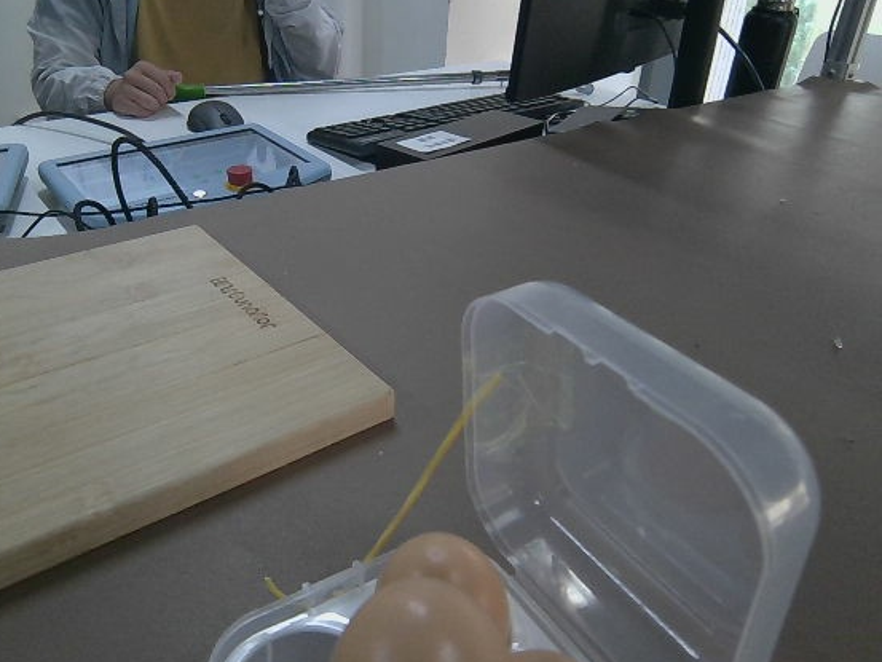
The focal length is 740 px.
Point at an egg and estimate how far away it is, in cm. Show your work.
Location: (420, 638)
Edges: (342, 636), (501, 636)
Size in the image = 501 - 342 = 159 px
True size ≈ 3.4 cm
Distance from the camera = focal length · true size / size in the image = 740 · 3.4 / 159 = 15.8 cm
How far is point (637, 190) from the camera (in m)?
0.647
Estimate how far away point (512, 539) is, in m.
0.270
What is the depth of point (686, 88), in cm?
90.3
